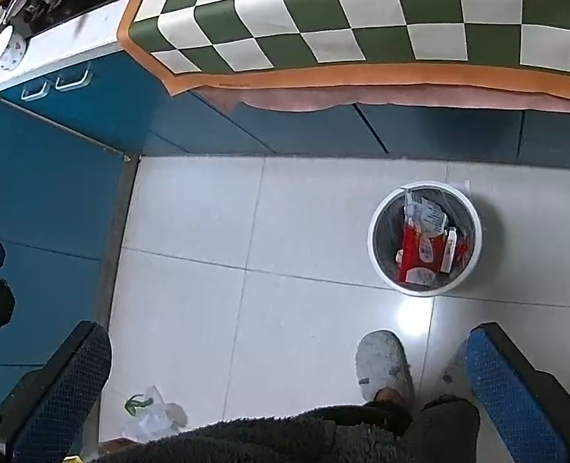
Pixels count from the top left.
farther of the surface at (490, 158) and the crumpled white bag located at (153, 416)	The crumpled white bag located at (153, 416)
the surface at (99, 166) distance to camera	1.47 m
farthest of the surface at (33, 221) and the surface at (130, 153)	The surface at (130, 153)
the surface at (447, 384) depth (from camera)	0.96 m
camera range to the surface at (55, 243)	1.32 m
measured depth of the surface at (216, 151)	1.37 m
